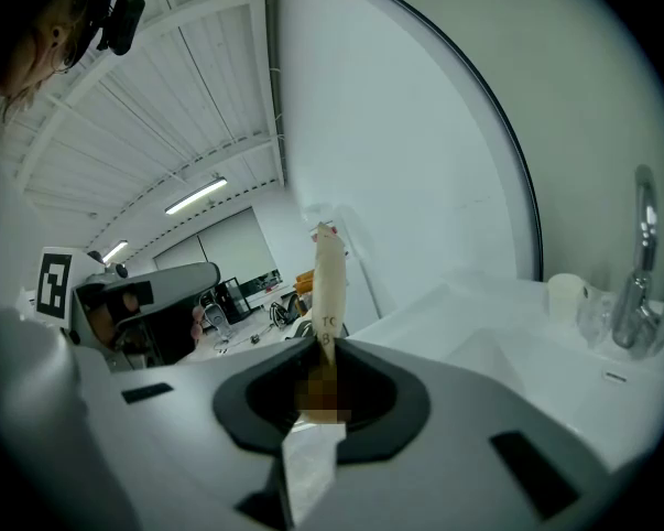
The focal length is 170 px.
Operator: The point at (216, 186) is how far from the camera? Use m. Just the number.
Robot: 2.09
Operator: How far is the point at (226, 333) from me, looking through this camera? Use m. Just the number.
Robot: 2.72
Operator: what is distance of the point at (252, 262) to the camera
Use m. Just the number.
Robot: 3.92
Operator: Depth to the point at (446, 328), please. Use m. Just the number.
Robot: 0.32
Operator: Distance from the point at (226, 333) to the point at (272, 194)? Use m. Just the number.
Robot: 3.25
